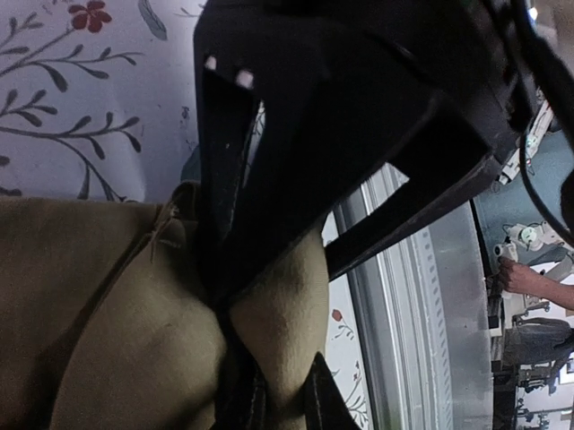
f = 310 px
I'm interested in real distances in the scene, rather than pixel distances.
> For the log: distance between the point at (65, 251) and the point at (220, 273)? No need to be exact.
Between the point at (65, 251) and the point at (220, 273), the distance is 41mm.
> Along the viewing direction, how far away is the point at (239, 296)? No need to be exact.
The point at (239, 296) appears at a camera distance of 80mm.
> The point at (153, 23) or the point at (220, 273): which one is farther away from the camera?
Checking the point at (153, 23) against the point at (220, 273), the farther from the camera turns out to be the point at (153, 23).
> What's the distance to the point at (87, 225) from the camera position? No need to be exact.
The estimated depth of the point at (87, 225) from the camera is 68mm.
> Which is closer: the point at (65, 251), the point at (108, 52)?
When the point at (65, 251) and the point at (108, 52) are compared by distance to the camera, the closer is the point at (65, 251).
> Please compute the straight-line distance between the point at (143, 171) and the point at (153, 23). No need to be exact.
The real-world distance between the point at (143, 171) and the point at (153, 23) is approximately 67mm.
